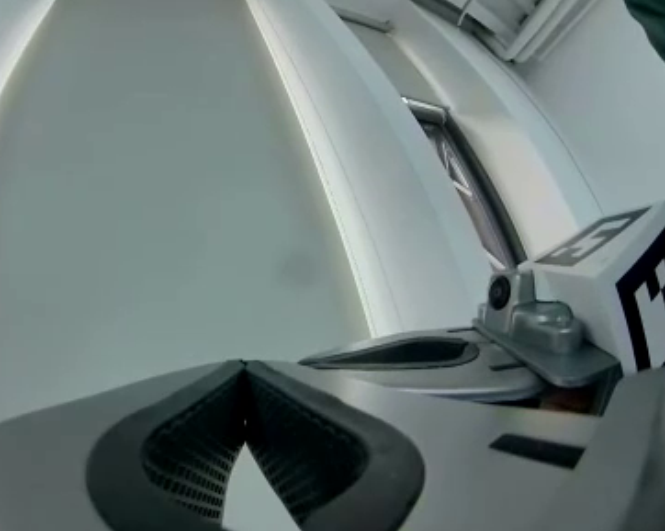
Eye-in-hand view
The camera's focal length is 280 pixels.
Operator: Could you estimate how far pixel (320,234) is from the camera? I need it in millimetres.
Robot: Its depth is about 539 mm.
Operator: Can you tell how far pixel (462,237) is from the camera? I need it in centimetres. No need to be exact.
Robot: 43 cm from the camera.
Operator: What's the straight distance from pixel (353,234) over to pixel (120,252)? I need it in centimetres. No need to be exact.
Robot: Roughly 42 cm.
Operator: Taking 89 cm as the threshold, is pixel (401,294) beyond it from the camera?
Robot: No.
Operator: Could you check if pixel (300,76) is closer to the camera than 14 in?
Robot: No.
